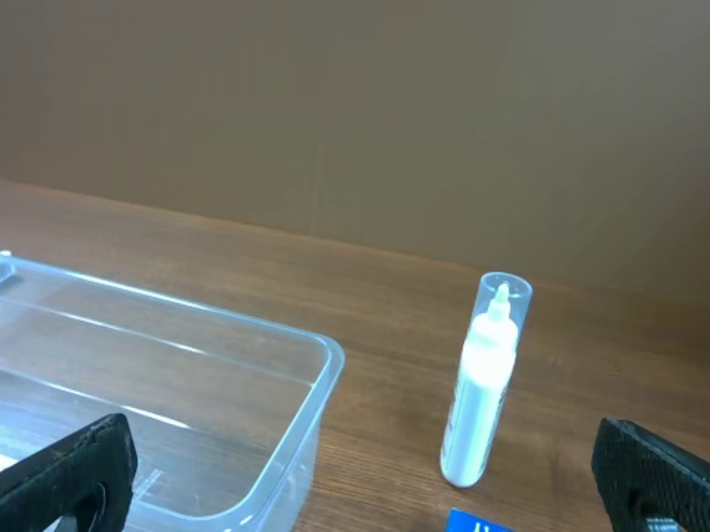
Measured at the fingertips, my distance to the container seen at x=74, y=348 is 38.5 cm.
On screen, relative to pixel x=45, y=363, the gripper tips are lower.
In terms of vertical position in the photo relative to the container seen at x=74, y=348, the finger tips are further down.
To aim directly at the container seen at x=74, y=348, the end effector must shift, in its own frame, down.
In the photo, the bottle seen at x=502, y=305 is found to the right of the gripper.
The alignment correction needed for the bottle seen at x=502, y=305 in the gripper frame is 6.9 cm right and 6.2 cm down.
